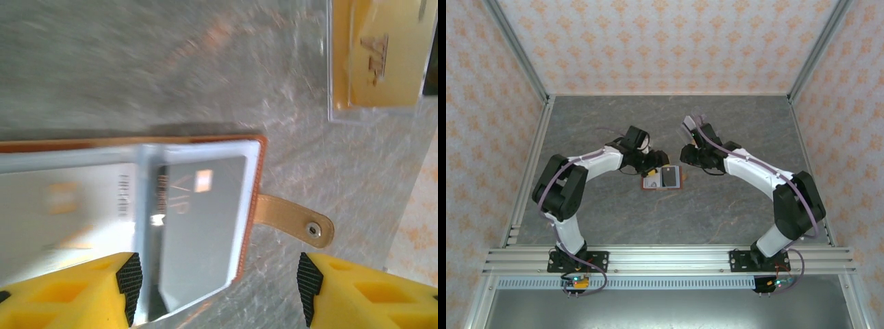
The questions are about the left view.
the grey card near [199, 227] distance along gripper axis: 4.4 centimetres
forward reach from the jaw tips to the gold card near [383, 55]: 12.2 centimetres
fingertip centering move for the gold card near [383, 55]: Right 10.8 centimetres; up 6.0 centimetres
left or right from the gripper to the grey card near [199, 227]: Left
